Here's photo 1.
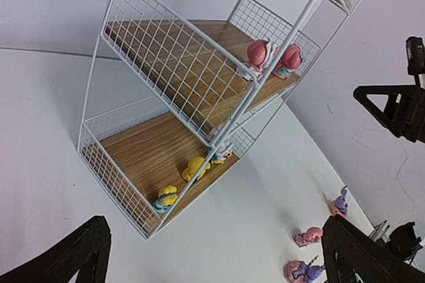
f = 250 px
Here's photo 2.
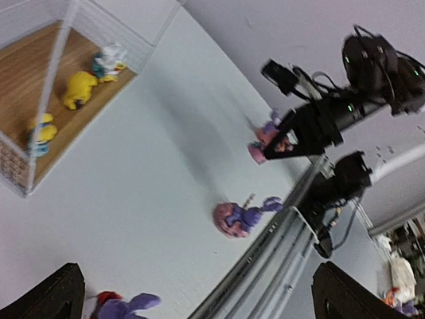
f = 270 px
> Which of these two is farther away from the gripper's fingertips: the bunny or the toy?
the toy
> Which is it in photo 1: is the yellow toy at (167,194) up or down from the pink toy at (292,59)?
down
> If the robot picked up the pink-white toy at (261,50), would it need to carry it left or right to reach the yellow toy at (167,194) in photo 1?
left
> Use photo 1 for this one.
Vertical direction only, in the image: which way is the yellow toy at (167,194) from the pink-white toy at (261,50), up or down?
down
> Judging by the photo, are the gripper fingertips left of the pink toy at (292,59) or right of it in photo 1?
left
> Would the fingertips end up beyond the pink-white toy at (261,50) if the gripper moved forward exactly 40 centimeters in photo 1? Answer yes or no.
yes
